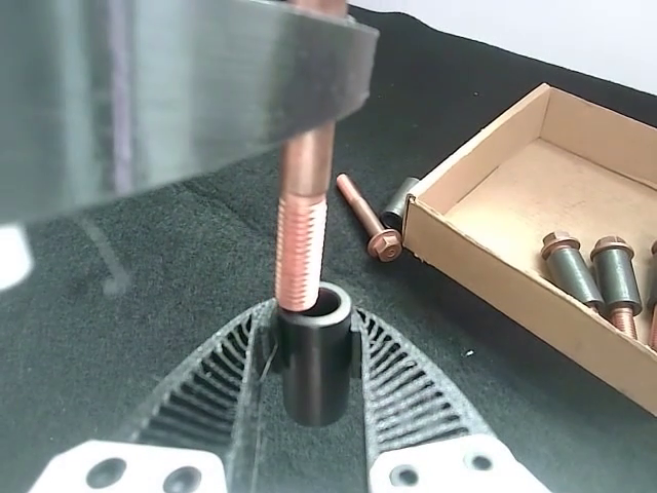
### In this picture, how far from the camera is point (x=381, y=75)? I need it in m. Round it.
approx. 0.41 m

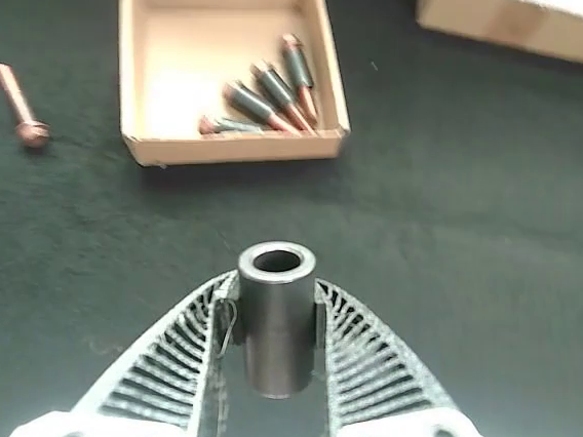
### In this picture, how far from the camera is the grey sleeve located at (x=274, y=339)? I need it in m. Round it.
approx. 0.12 m

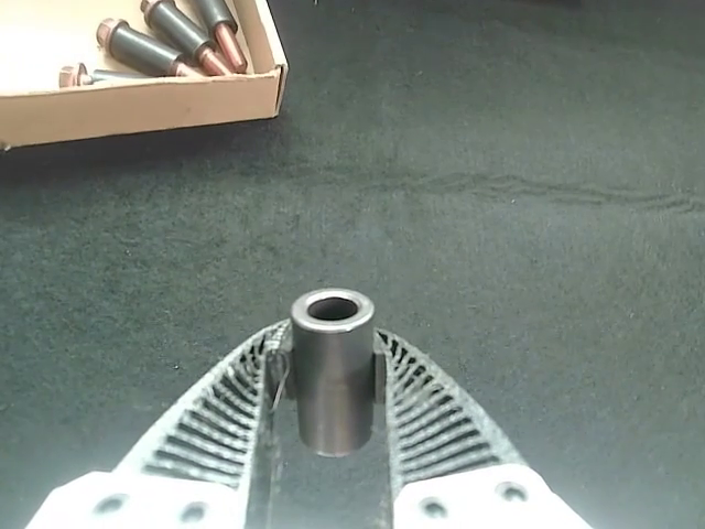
### In this picture, how far from the camera is the dark grey sleeve located at (x=332, y=381)? I need it in m. Round it.
approx. 0.12 m

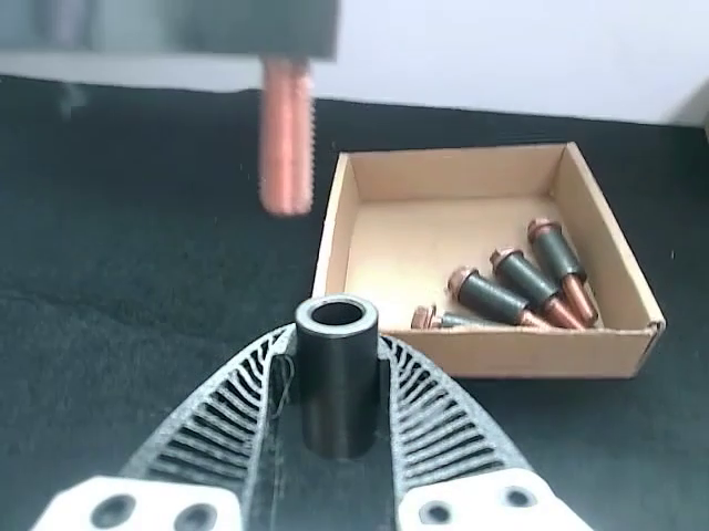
### In this picture, how far from the camera is point (x=474, y=441)? I need it in m. Round it.
approx. 0.09 m

